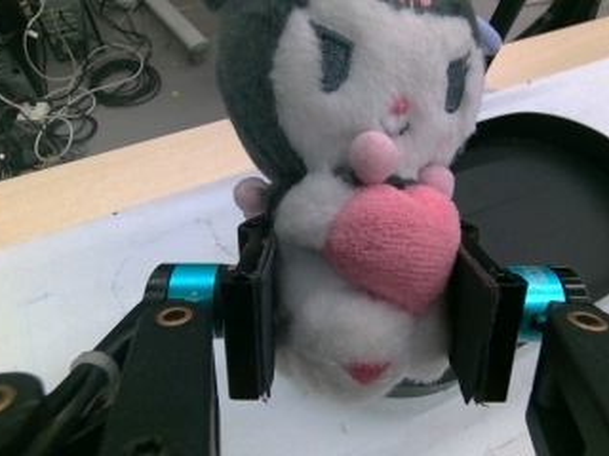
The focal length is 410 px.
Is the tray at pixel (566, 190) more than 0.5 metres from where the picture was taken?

no

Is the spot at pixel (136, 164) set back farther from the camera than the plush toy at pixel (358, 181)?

yes

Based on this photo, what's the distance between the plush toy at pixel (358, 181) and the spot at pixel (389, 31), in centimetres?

About 2.3 centimetres apart.

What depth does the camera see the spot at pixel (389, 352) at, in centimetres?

Its depth is about 7.7 centimetres.

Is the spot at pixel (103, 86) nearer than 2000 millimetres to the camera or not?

yes

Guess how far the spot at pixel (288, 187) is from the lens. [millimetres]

That's 75 millimetres.

